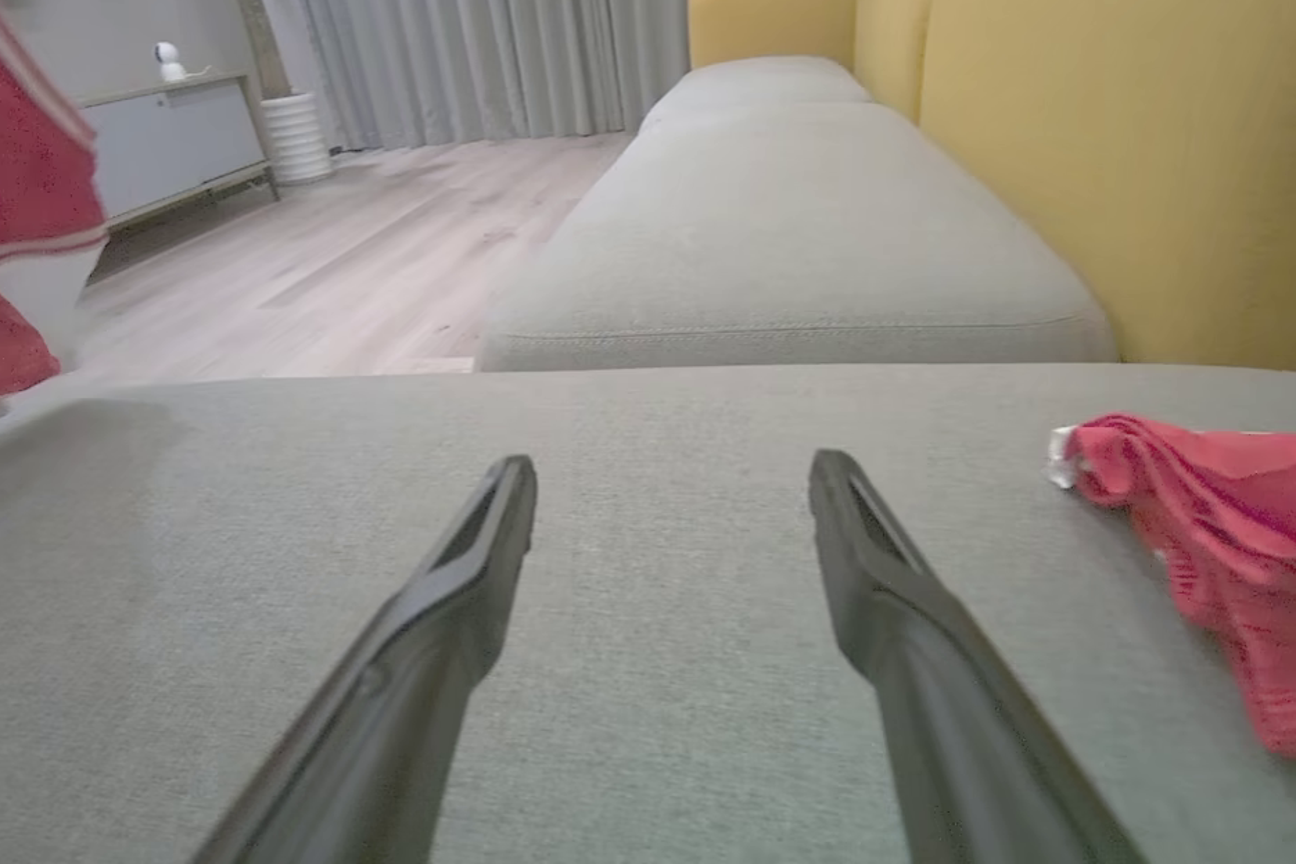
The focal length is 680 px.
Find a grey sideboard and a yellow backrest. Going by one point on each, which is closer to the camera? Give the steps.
Grey sideboard: pixel (169, 151), depth ≈ 231.6 cm
Yellow backrest: pixel (1231, 114), depth ≈ 45.5 cm
Compare the depths: 45.5 < 231.6
Closer to the camera: yellow backrest
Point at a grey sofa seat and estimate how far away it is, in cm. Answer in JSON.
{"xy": [745, 696], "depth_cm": 21.0}
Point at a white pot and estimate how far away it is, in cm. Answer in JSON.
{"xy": [295, 137], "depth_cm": 306.7}
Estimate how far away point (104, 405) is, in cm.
44.6
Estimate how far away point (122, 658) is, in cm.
24.4
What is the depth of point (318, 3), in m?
3.452
